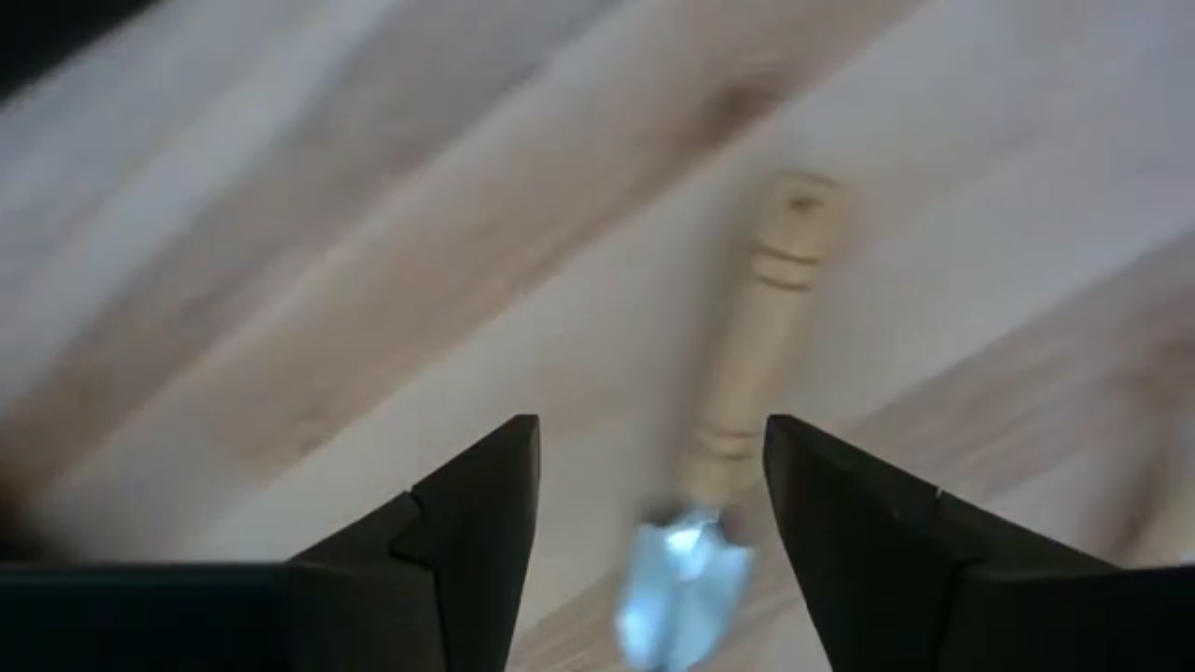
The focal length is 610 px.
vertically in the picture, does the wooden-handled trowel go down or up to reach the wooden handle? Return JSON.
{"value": "up"}
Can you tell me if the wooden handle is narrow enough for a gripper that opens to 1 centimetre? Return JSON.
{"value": false}
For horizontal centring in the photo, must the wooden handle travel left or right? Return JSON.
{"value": "left"}
